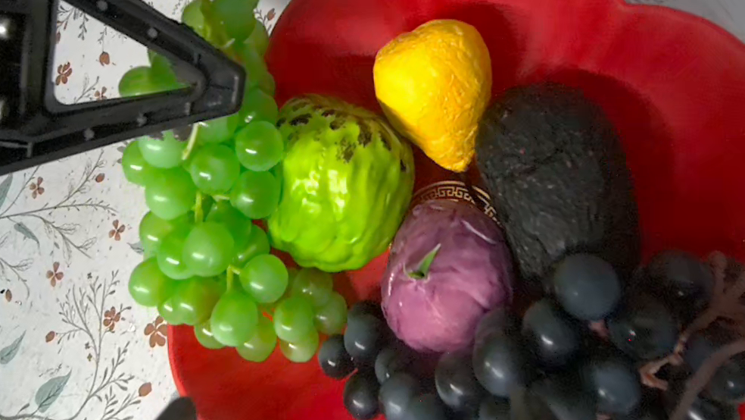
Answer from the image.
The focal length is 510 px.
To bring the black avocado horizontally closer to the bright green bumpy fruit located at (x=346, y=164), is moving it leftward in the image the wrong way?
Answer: no
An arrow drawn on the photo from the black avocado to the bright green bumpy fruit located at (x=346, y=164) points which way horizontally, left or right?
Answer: left
